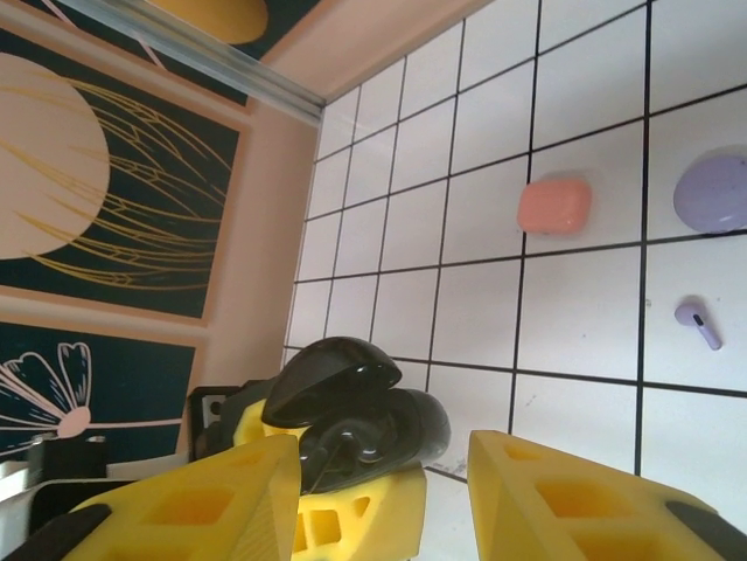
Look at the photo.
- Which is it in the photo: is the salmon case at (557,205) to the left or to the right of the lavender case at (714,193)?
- Left
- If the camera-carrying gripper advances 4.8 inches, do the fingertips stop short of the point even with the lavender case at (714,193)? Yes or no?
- Yes
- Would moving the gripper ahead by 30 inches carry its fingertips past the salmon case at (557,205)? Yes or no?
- Yes
